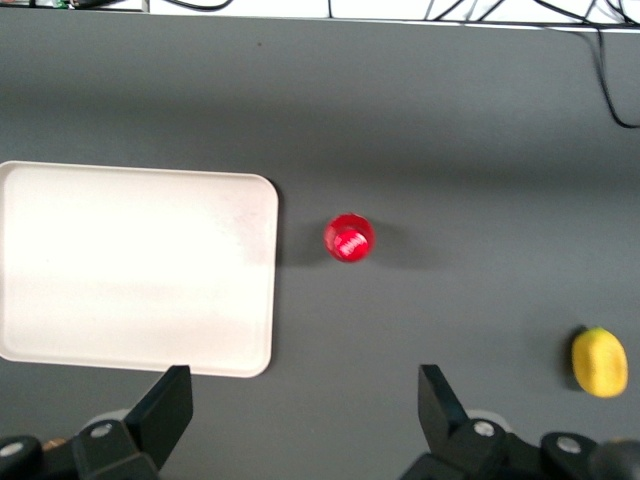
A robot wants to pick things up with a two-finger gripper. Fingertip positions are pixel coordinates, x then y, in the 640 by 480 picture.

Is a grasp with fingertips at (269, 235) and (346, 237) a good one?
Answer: No

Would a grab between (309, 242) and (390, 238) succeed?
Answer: Yes

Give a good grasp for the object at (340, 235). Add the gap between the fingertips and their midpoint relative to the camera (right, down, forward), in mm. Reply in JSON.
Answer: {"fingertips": [[324, 259], [375, 215]], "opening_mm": 72, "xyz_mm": [27, -3, 413]}

